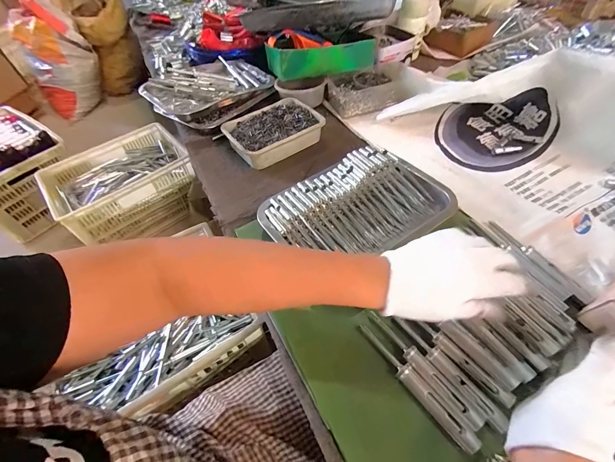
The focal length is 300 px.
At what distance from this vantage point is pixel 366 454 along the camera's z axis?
28.4 cm

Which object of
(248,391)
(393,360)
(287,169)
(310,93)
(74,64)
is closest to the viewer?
(393,360)

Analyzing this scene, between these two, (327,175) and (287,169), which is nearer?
(327,175)

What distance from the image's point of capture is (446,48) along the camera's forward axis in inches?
31.07

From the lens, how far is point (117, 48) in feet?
5.131

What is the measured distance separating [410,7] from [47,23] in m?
1.578

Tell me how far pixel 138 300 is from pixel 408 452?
287 mm

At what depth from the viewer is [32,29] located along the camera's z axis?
1289 millimetres

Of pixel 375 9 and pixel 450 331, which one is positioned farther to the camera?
pixel 375 9

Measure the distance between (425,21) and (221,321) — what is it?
877 mm

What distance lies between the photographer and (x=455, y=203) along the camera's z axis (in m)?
0.420

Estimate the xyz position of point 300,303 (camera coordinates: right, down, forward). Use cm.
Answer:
(-0.8, 7.1, 29.3)

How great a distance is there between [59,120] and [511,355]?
2159 millimetres

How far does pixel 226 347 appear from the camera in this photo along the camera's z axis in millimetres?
617

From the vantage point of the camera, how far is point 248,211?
0.476 metres

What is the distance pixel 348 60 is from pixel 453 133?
28.4 cm

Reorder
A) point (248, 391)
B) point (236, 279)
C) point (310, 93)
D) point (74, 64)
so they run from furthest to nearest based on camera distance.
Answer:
point (74, 64) > point (310, 93) > point (248, 391) > point (236, 279)

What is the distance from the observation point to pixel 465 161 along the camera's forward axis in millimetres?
525

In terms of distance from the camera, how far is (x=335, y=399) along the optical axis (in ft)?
1.007

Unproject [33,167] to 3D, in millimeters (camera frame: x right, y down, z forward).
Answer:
(-955, -222, 1028)

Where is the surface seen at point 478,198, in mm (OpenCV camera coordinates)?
(266, -50, 461)

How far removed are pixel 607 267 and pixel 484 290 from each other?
26.3 centimetres

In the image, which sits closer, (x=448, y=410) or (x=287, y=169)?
(x=448, y=410)
